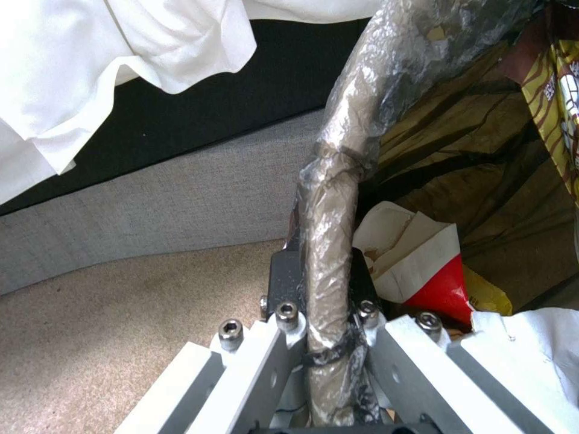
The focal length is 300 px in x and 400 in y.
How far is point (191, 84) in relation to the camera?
1.128ft

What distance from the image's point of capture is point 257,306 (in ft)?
1.630

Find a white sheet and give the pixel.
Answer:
(531, 350)

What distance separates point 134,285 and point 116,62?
1.132 feet

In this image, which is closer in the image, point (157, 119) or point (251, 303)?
point (157, 119)

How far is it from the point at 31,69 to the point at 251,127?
25.1 cm

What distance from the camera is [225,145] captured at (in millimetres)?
454

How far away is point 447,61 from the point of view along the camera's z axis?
100mm

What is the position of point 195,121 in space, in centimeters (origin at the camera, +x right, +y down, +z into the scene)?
(-13.2, -10.4, 41.6)

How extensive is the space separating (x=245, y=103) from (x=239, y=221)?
0.181m

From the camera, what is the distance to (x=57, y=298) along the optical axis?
1.810 ft

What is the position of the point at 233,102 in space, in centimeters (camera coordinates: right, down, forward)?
(-7.7, -12.1, 40.6)

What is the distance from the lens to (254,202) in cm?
51.6

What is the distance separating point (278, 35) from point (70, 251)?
0.499 metres

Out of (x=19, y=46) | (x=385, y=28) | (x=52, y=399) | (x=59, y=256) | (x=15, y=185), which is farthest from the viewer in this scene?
(x=59, y=256)

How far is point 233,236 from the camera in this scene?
1.835 feet

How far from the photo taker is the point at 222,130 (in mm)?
433

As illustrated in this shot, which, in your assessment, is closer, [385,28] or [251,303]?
[385,28]
